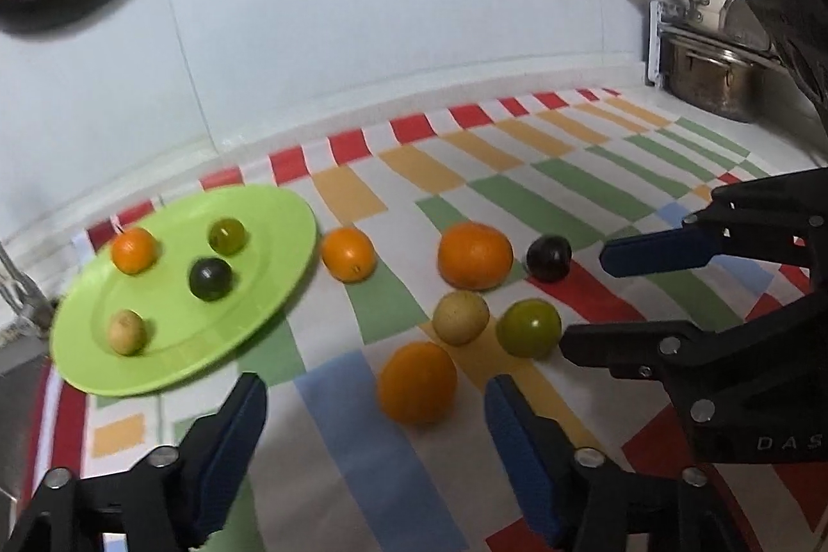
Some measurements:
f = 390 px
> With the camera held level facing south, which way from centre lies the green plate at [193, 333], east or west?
east
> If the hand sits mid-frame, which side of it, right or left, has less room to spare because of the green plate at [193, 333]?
left
